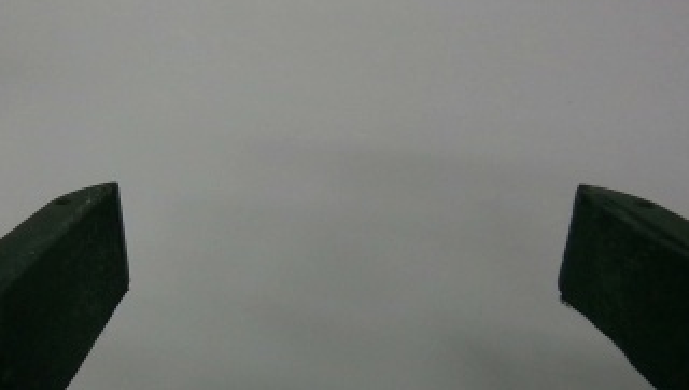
Does the camera see pixel (362,216) at a greater distance than pixel (145,371)?
Options: Yes | No
Answer: Yes
Pixel (280,227) and pixel (220,143): which one is nearer to the camera?
Options: pixel (280,227) | pixel (220,143)
Answer: pixel (280,227)
Depth order question: does pixel (311,205) come after pixel (619,98) going away from the camera?
Options: No | Yes
Answer: No
please estimate depth for pixel (145,276)
Options: 304 millimetres | 199 millimetres | 464 millimetres | 130 millimetres
Answer: 130 millimetres
